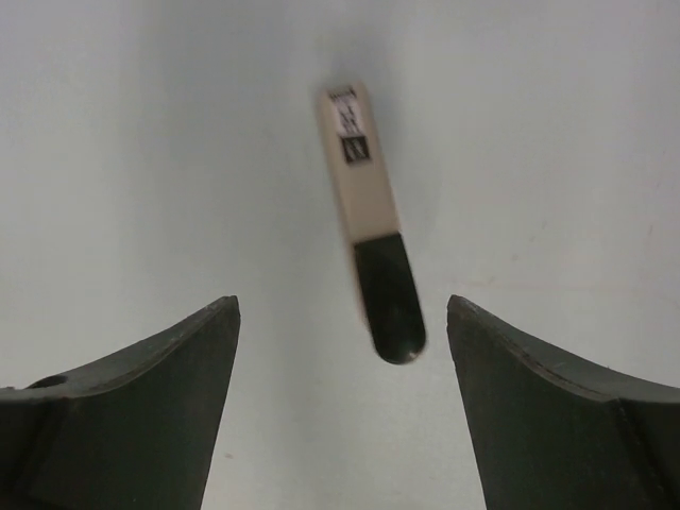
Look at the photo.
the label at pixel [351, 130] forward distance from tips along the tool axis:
4 inches
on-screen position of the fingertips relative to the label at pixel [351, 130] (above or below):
below
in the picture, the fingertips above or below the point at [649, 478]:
above
